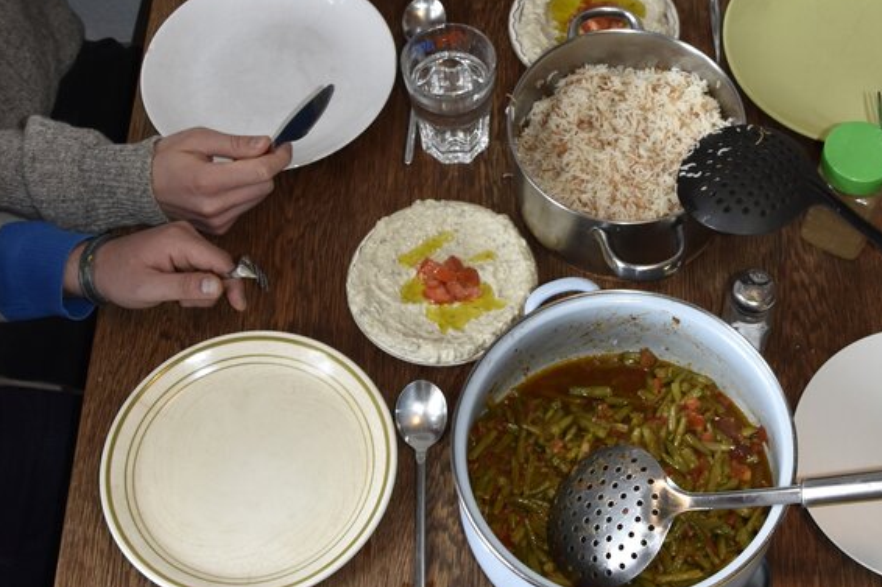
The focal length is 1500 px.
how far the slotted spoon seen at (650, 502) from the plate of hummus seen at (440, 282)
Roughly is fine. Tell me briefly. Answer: approx 0.3 m
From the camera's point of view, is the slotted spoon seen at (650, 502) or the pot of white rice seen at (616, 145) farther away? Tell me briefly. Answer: The pot of white rice is further away.
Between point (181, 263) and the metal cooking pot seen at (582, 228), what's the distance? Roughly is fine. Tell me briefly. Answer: I'd say 0.4 m.
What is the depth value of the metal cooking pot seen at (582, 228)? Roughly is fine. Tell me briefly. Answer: Close to 1.3 m.
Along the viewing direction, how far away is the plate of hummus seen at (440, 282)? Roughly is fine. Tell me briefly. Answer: Approximately 1.4 m.
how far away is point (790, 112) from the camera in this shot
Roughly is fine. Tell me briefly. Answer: Maybe 1.5 m.
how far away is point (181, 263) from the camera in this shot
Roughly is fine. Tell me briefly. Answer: Looks like 1.4 m.
